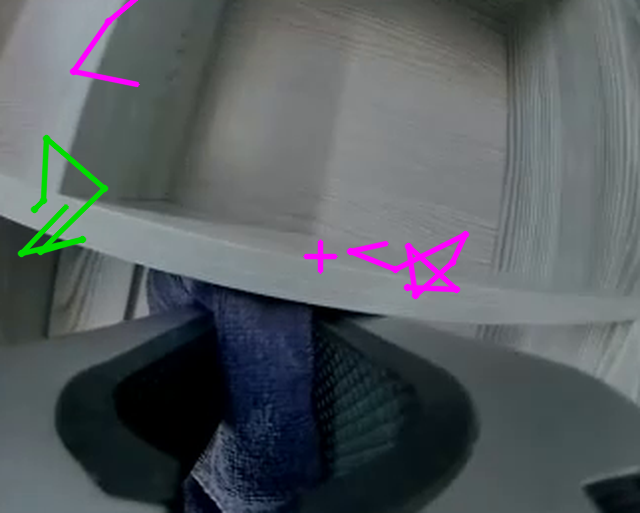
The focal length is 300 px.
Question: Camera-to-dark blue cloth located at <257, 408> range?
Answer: 11.3 cm

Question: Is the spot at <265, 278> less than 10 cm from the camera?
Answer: yes

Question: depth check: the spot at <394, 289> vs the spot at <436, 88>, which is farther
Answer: the spot at <436, 88>

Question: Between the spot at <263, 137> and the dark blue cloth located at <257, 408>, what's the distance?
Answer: 16.3 cm

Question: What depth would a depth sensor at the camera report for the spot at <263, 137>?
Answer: 19.5 cm

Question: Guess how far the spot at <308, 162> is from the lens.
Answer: 20.6 cm

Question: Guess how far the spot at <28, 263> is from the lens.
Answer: 15.2 cm

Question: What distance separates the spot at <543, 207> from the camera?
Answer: 21.2 cm

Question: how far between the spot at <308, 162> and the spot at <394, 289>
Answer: 14.5 cm

